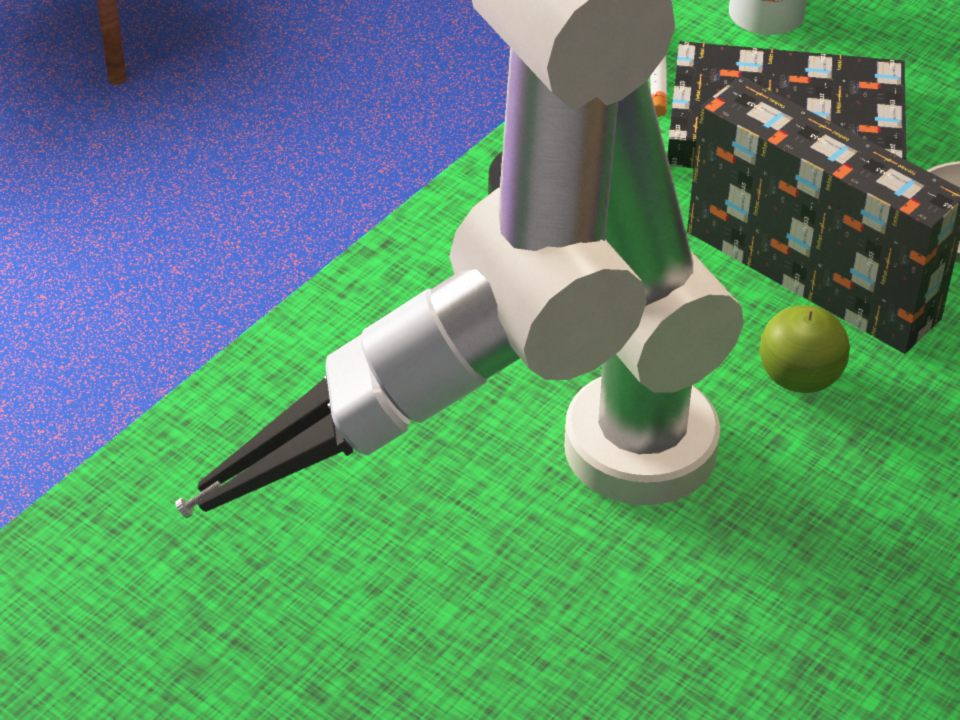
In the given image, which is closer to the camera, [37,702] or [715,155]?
[37,702]

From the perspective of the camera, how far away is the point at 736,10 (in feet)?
6.946

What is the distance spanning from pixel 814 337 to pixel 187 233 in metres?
1.408

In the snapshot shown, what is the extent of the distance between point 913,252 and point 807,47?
0.435 m

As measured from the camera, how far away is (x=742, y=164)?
1807 mm

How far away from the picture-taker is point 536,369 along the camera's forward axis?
139.8 cm

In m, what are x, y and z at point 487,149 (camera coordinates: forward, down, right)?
(1.984, -0.196, 0.007)

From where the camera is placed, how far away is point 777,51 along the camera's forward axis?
2.039 meters

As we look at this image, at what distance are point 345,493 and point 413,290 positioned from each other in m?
0.239

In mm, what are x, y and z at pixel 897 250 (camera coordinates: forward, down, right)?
(1737, -89, 340)

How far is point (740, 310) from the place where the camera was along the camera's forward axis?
1.574m

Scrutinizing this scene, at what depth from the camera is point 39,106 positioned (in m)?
3.141

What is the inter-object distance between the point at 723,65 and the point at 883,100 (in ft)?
0.506

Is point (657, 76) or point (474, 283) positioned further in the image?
point (657, 76)

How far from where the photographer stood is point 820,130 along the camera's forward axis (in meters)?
1.781

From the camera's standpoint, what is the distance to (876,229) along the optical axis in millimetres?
1740

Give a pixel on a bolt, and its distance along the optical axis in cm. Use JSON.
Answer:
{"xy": [187, 506], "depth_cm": 148.5}

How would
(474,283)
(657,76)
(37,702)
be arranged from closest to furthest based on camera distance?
(474,283) → (37,702) → (657,76)
